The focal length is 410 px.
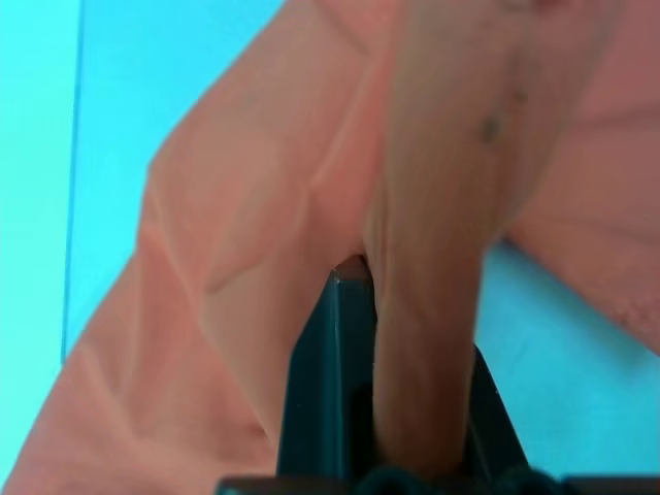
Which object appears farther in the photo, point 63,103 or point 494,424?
point 63,103

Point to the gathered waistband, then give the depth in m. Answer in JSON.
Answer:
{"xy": [258, 206], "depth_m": 0.115}

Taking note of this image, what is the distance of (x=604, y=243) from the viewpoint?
0.406ft

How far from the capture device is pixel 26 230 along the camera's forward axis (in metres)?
0.222

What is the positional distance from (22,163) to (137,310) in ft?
0.539

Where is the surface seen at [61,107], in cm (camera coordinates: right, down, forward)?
(-15.2, -8.1, 23.3)

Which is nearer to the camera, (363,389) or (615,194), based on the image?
(363,389)

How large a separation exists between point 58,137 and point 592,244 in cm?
26.4

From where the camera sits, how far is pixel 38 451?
0.150 metres

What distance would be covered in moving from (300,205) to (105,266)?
0.466 feet

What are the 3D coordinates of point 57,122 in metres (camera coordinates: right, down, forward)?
(-0.154, -0.073, 0.232)

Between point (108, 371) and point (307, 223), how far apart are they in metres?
0.093

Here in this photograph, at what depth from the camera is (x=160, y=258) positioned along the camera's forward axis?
13.4 cm

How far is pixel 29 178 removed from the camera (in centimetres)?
23.0

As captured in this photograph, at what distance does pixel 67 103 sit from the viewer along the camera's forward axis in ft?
0.759

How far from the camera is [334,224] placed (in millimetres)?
103

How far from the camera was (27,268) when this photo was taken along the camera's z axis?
8.52 inches
